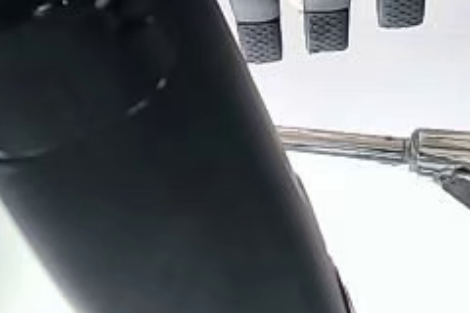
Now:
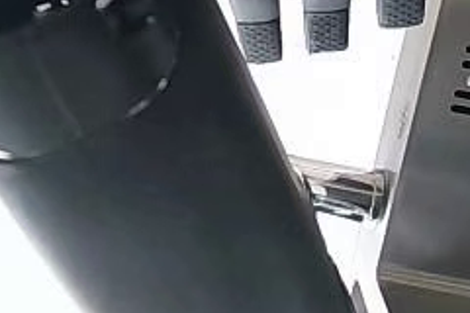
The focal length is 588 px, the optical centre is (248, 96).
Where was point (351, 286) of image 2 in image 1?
out of view
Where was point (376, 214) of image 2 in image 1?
out of view
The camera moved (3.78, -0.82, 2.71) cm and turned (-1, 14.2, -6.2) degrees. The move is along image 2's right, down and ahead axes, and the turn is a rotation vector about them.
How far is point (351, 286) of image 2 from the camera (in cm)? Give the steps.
Same point in image 1: out of view, so can't triangulate
Estimated depth ≈ 42.2 cm
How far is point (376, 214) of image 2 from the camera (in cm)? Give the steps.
Same point in image 1: out of view, so can't triangulate
Estimated depth ≈ 40.0 cm
